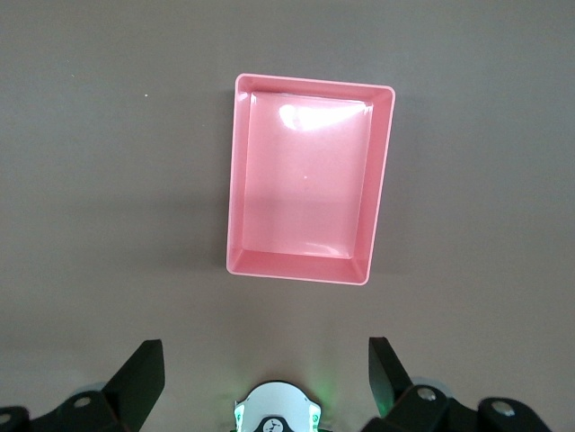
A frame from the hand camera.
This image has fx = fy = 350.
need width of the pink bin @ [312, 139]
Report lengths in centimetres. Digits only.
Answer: 24.4
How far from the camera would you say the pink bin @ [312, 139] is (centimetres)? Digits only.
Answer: 63.1
